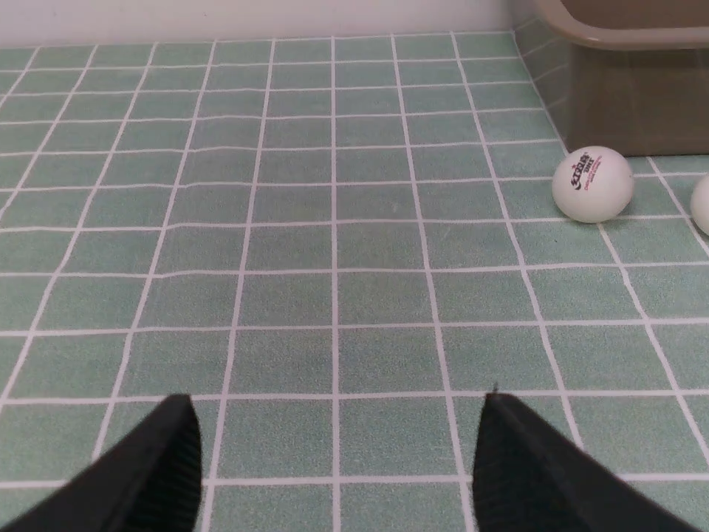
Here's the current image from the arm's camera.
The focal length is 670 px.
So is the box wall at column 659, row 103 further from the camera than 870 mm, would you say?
nope

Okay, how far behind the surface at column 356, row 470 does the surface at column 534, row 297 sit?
70 mm

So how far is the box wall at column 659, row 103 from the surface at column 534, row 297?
140 mm

